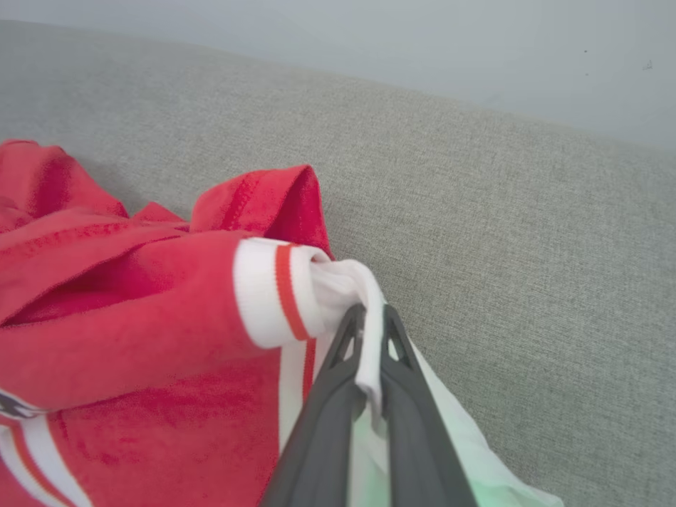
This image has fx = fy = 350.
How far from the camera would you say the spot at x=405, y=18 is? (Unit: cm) 38.1 centimeters.
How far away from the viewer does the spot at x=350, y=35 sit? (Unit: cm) 42.6 centimeters.
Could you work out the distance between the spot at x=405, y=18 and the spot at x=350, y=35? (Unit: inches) 3.0 inches.
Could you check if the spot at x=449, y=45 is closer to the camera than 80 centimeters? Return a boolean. True
